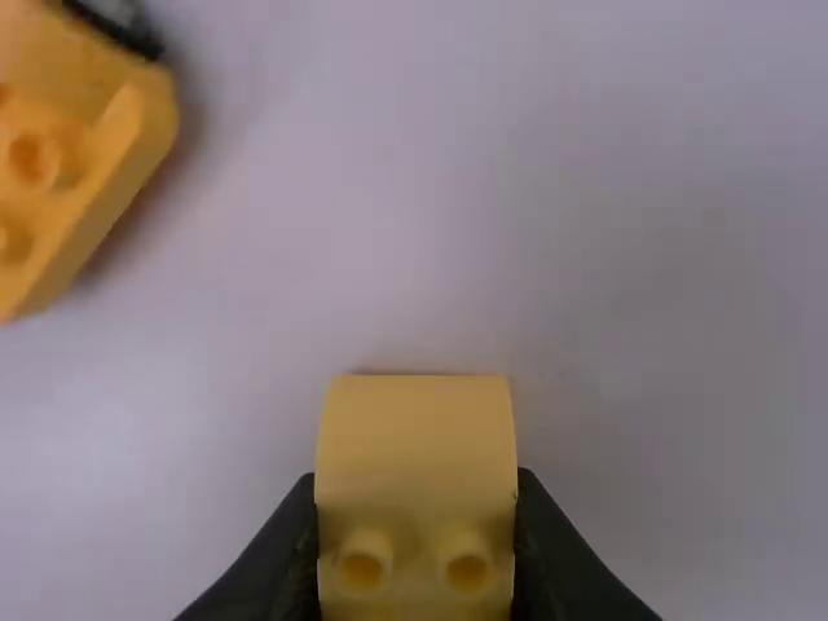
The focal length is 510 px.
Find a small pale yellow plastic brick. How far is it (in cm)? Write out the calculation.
Location: (418, 459)
Edge pixels: (316, 498), (515, 498)
Apparent size = 515 - 316 = 199 px
True size ≈ 3.1 cm
Depth = focal length · true size / apparent size = 510 · 3.1 / 199 = 7.9 cm
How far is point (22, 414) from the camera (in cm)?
10.9
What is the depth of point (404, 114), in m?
0.084
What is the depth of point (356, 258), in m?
0.091
